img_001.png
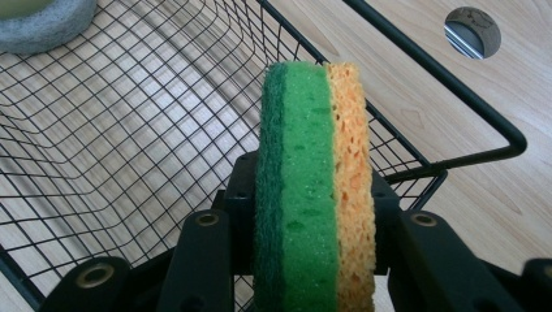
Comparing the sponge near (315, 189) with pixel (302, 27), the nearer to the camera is the sponge near (315, 189).
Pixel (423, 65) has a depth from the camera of 8.0 cm.
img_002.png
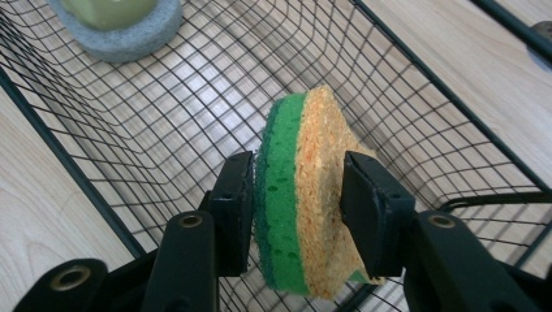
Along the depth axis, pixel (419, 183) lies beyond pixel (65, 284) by 14.1 cm.
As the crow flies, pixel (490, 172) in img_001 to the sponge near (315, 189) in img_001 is 20.8 cm.
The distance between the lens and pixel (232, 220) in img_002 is 7.3 cm.
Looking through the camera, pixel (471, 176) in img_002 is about 19.8 cm away.
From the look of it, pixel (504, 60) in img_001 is 23.1 cm from the camera.
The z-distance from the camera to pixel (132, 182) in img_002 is 18.4 cm.
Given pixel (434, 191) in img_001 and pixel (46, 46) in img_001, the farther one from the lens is pixel (46, 46) in img_001.
